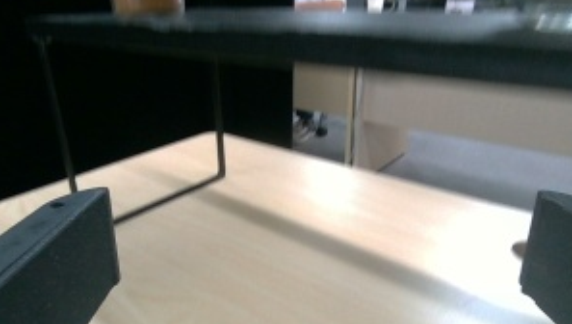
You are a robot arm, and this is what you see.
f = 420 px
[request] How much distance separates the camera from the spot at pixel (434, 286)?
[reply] approx. 35.4 cm
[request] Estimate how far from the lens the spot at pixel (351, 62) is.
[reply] approx. 22.8 cm
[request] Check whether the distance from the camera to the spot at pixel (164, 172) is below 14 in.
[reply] no
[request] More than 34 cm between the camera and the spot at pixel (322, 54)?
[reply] no
